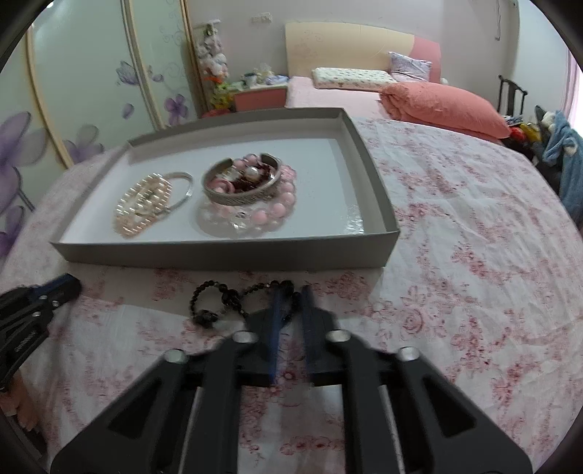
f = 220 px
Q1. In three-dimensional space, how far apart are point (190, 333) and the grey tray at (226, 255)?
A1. ~5.4 cm

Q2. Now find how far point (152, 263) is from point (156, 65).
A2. ~176.6 cm

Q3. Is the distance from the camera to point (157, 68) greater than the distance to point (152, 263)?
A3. yes

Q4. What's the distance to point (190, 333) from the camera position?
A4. ~11.7 cm

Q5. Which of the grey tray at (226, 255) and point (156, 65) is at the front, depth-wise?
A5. the grey tray at (226, 255)

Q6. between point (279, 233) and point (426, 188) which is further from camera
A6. point (426, 188)

